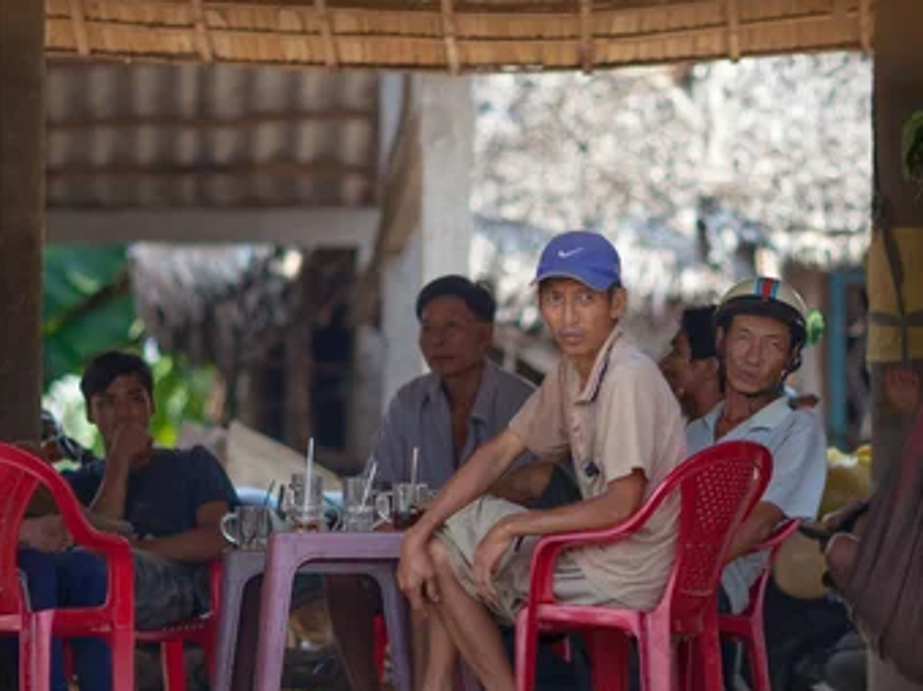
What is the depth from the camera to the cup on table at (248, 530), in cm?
1320.3
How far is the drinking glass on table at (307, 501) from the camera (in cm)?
1271.1
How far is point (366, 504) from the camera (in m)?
12.88
